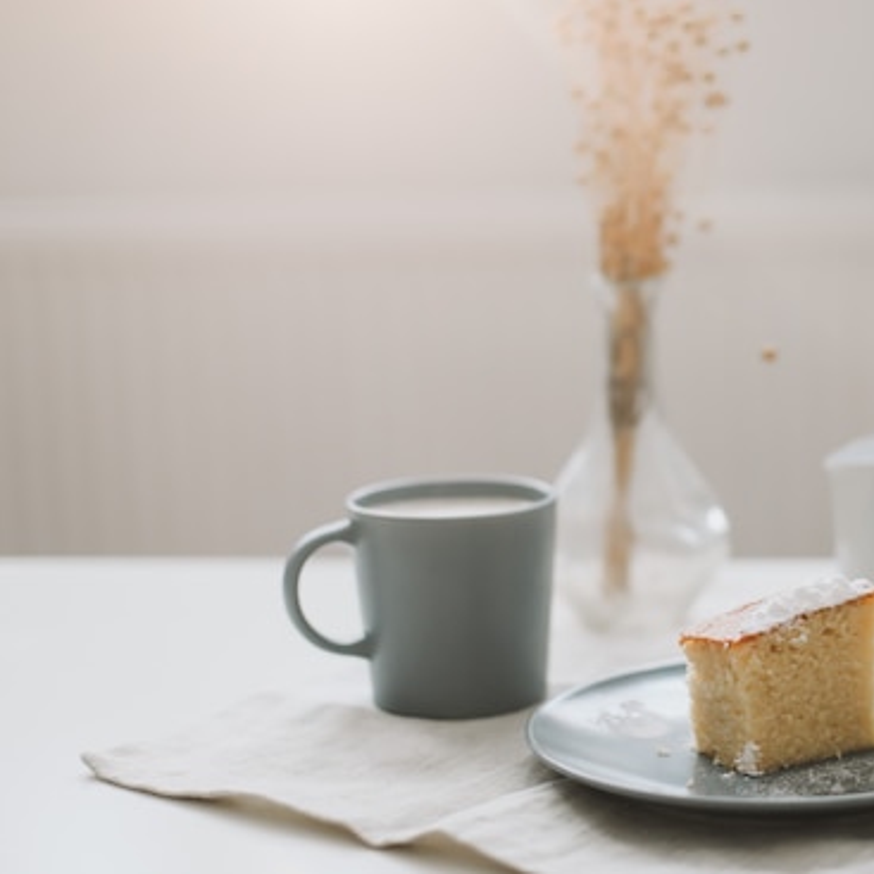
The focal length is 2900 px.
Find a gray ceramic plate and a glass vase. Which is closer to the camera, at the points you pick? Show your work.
Gray ceramic plate: at (668, 768), depth ≈ 109.1 cm
Glass vase: at (634, 491), depth ≈ 136.9 cm
Comparison: 109.1 < 136.9
Closer: gray ceramic plate
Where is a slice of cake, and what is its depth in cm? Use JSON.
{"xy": [789, 677], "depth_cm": 109.7}
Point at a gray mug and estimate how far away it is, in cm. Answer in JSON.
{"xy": [446, 591], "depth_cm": 120.3}
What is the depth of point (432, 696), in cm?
120.1
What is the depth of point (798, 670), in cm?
109.9
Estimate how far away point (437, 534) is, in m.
1.198
